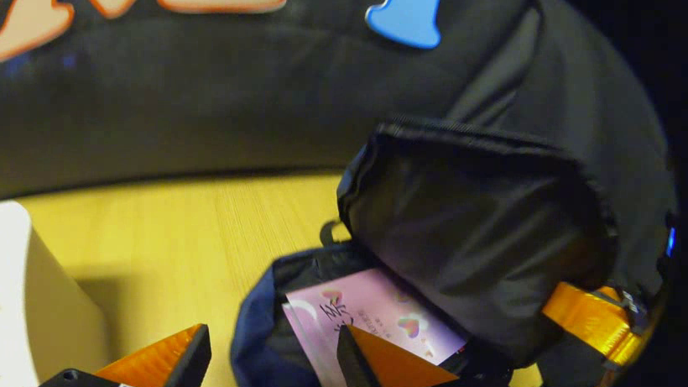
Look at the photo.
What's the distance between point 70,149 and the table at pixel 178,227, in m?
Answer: around 0.214m
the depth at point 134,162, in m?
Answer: around 0.297m
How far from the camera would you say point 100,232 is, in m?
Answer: around 0.250m
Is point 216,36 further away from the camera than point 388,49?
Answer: no
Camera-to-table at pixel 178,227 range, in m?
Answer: around 0.317m
